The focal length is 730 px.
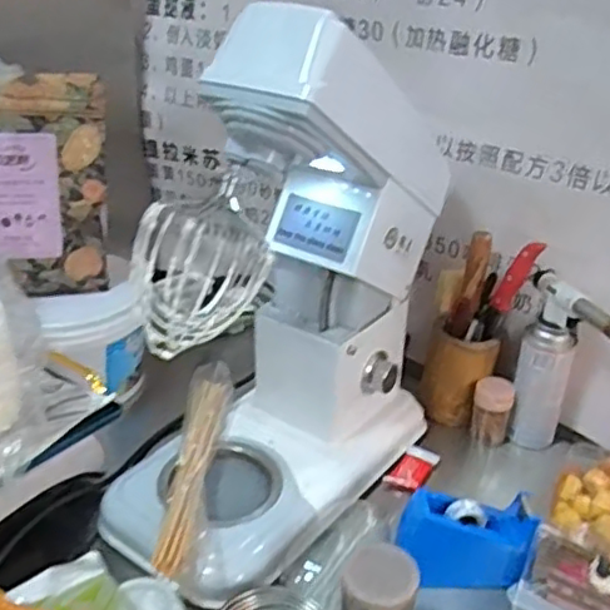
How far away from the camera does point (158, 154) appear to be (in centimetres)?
120.7

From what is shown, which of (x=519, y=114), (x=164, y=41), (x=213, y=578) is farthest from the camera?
(x=164, y=41)

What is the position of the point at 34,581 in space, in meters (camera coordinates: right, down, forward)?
(-0.266, 0.273, 0.712)

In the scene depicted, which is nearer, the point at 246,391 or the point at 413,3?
the point at 413,3

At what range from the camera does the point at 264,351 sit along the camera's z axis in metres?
0.927

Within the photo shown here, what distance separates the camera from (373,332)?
2.897 feet

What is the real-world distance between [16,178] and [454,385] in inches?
24.38

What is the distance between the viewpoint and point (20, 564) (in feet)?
2.495

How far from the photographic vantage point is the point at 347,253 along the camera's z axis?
0.803m

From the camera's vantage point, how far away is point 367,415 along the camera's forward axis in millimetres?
915

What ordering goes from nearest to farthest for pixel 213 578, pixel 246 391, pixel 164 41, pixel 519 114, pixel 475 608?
pixel 213 578
pixel 475 608
pixel 519 114
pixel 246 391
pixel 164 41

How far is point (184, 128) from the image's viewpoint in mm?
1171

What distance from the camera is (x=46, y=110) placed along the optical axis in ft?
2.926

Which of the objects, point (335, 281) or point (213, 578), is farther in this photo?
point (335, 281)

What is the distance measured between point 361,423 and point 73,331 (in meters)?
0.375

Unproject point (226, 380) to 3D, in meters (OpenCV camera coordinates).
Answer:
(-0.101, 0.096, 0.934)

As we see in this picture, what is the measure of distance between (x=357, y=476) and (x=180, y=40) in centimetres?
69.7

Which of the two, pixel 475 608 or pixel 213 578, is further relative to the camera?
pixel 475 608

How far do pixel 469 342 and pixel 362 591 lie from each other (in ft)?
1.356

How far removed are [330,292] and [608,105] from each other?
0.373 metres

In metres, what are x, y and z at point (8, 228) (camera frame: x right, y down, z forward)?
(-0.371, -0.095, 0.907)

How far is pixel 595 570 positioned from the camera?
0.705 metres

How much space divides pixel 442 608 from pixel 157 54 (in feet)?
2.894
